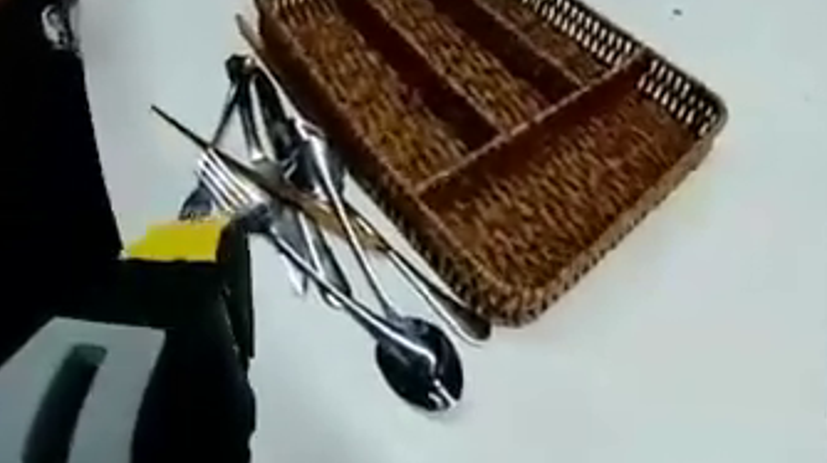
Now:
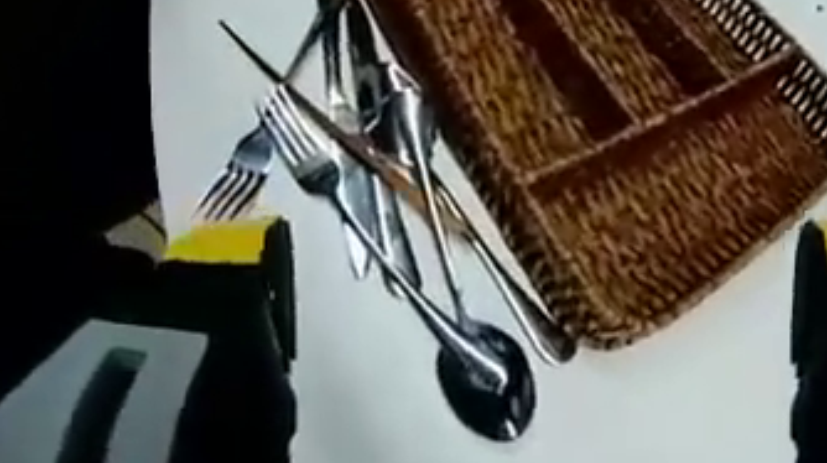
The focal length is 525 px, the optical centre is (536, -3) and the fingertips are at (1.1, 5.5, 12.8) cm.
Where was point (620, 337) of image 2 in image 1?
[523, 312]
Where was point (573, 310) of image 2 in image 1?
[478, 293]
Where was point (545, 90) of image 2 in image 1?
[430, 122]
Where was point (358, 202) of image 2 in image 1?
[289, 235]
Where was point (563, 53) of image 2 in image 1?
[437, 87]
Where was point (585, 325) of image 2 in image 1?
[491, 304]
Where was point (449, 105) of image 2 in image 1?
[346, 141]
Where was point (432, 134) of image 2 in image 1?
[339, 171]
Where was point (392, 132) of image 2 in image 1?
[307, 174]
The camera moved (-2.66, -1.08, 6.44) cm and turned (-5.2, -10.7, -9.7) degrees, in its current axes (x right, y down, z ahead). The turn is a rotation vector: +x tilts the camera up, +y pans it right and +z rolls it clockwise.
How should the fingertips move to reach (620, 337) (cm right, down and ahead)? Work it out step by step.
Same point in image 1: (523, 312)
Lens distortion: too large to triangulate
Depth ≈ 21.4 cm
Right of the camera ≈ 4.1 cm
Down from the camera ≈ 16.6 cm
Offset = (right, down, depth) - fingertips = (4.1, 16.6, 21.4) - (1.1, 5.5, 12.8) = (3.0, 11.1, 8.6) cm
Would the fingertips close on that exact spot? no
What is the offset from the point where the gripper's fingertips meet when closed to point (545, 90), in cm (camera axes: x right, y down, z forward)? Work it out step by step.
Same point in image 1: (430, 122)
Lens distortion: too large to triangulate
Depth ≈ 34.4 cm
Right of the camera = (x - centre x) · depth / focal length = (545 - 536) · 34.4 / 525 = 0.6 cm
Down from the camera = (y - centre y) · depth / focal length = (90 - (-3)) · 34.4 / 525 = 6.1 cm
Offset = (right, down, depth) - fingertips = (0.6, 6.1, 34.4) - (1.1, 5.5, 12.8) = (-0.5, 0.6, 21.6) cm
Would the fingertips close on that exact spot? no
